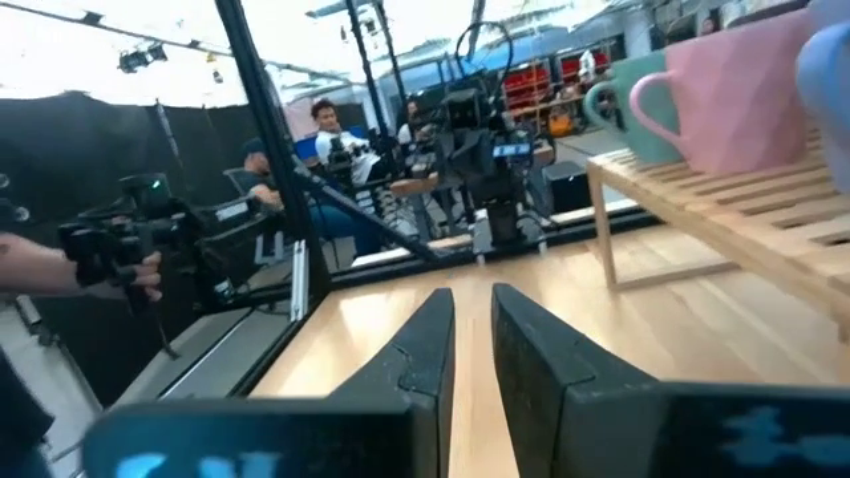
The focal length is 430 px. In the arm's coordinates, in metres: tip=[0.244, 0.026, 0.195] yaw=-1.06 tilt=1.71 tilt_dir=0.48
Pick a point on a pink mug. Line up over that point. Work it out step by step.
Pink mug: at (731, 72)
Spot straight below the gripper: below the image
Gap right in the image ~ 0.200 m
Gap up in the image ~ 0.187 m
Image right, in the arm's axes = (cos(yaw), sin(yaw)) = (cos(-1.06), sin(-1.06)) = (0.489, -0.872)
Image up, in the arm's axes = (-sin(yaw), cos(yaw)) = (0.872, 0.489)
Move = gap right * image right + gap up * image up = 0.200 * (0.489, -0.872) + 0.187 * (0.872, 0.489) = (0.261, -0.083) m
Target = tip + move = (0.244, 0.026) + (0.261, -0.083) = (0.505, -0.057) m
Distance to move = sqrt(0.261**2 + (-0.083)**2) = 0.274 m
Lined up before moving (within 0.02 m)? 0.274 >= 0.02, so no
